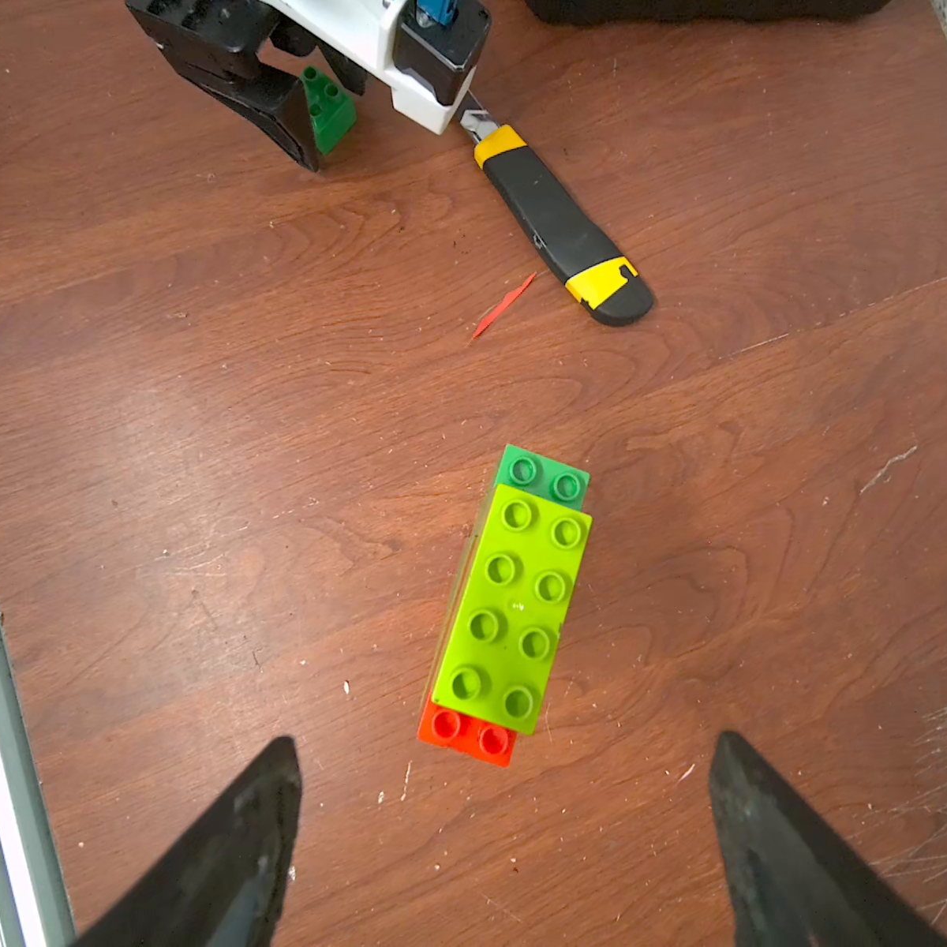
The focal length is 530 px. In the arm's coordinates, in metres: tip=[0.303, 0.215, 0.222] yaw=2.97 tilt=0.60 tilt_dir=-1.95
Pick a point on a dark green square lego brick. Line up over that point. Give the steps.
Dark green square lego brick: at (332, 110)
Where the gripper would land: (485, 681)
Offset right in the image ≈ -0.079 m
Offset up in the image ≈ 0.269 m
Image right, in the arm's axes = (cos(yaw), sin(yaw)) = (cos(2.97), sin(2.97)) = (-0.985, 0.171)
Image up, in the arm's axes = (-sin(yaw), cos(yaw)) = (-0.171, -0.985)
Move = offset right × image right + offset up × image up = -0.079 × (-0.985, 0.171) + 0.269 × (-0.171, -0.985) = (0.032, -0.278) m
Target = tip + move = (0.303, 0.215) + (0.032, -0.278) = (0.335, -0.063) m
Length of the move = √(0.032² + (-0.278)²) = 0.280 m
Lined up already (within 0.02 m)? 0.280 ≥ 0.02, so no
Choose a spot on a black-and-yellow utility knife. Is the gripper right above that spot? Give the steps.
Black-and-yellow utility knife: at (600, 278)
Where the gripper would land: (485, 681)
Offset right in the image ≈ 0.081 m
Offset up in the image ≈ 0.184 m
Image right, in the arm's axes = (cos(yaw), sin(yaw)) = (cos(2.97), sin(2.97)) = (-0.985, 0.171)
Image up, in the arm's axes = (-sin(yaw), cos(yaw)) = (-0.171, -0.985)
Move = offset right × image right + offset up × image up = 0.081 × (-0.985, 0.171) + 0.184 × (-0.171, -0.985) = (-0.111, -0.167) m
Target = tip + move = (0.303, 0.215) + (-0.111, -0.167) = (0.192, 0.048) m
Length of the move = √((-0.111)² + (-0.167)²) = 0.201 m
Lined up (within 0.02 m)? 0.201 ≥ 0.02, so no
